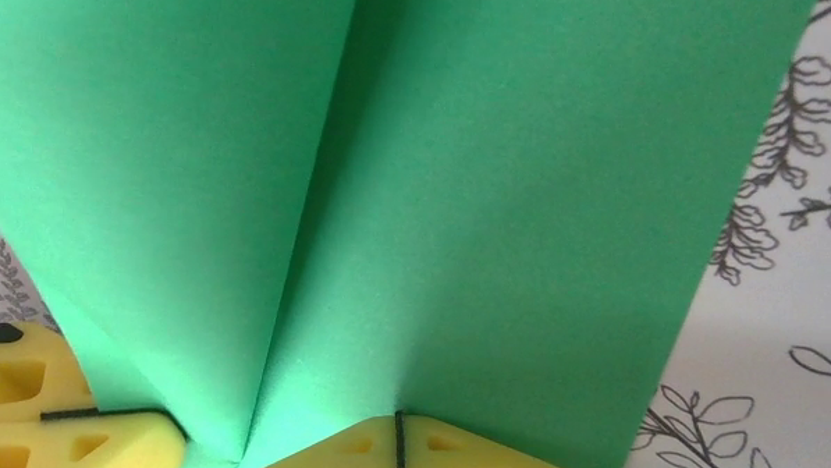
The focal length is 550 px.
1. Which horizontal and vertical shift centers the end effector on the green paper sheet at (x=549, y=92)?
1.7 centimeters right; 6.0 centimeters up.
